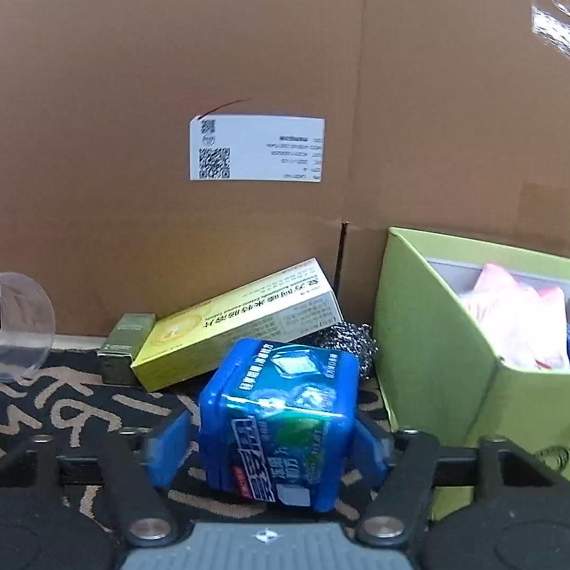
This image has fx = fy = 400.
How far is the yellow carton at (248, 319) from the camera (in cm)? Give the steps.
True size ~ 12.1 cm
Opposite edges: (131, 364), (331, 288)
Apparent size = sqrt((331 - 131)**2 + (364 - 288)**2) = 214 px
Distance from the camera = focal length * true size / apparent size = 400 * 12.1 / 214 = 22.6 cm
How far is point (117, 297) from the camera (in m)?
0.264
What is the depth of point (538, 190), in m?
0.238
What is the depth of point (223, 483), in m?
0.141
